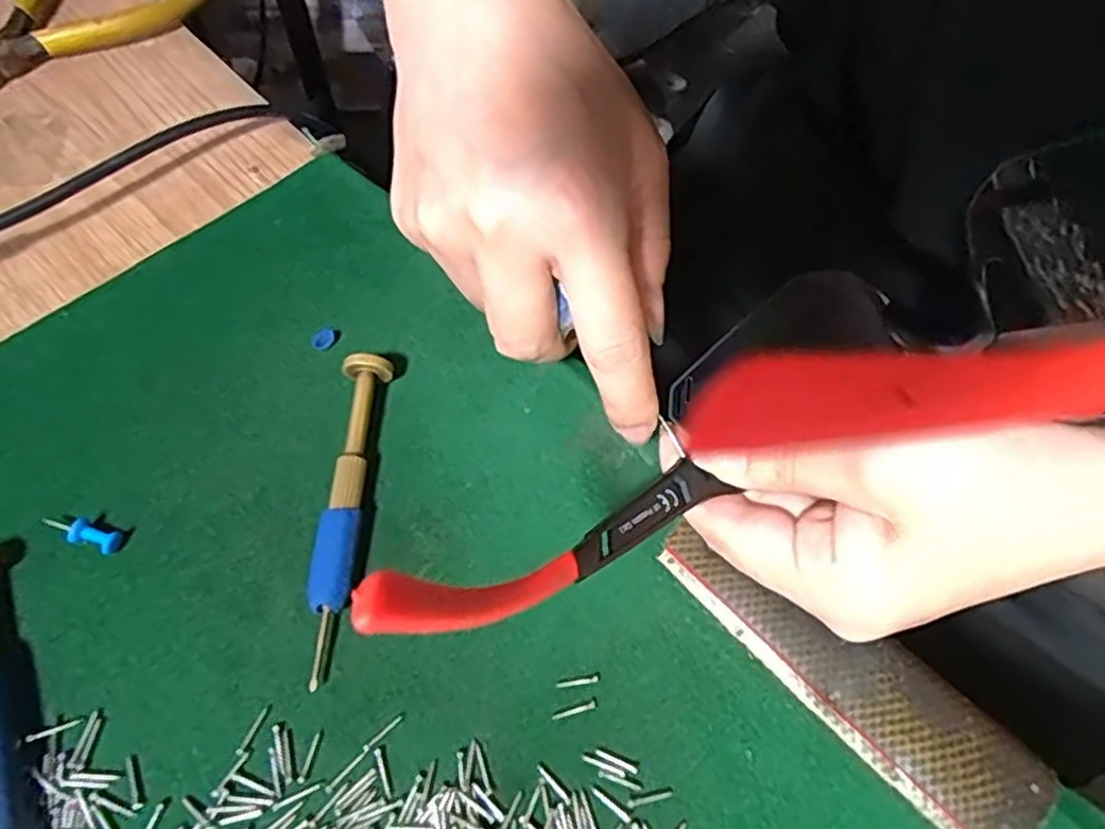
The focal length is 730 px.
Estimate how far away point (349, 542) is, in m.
0.21
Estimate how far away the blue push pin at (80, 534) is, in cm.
21.2
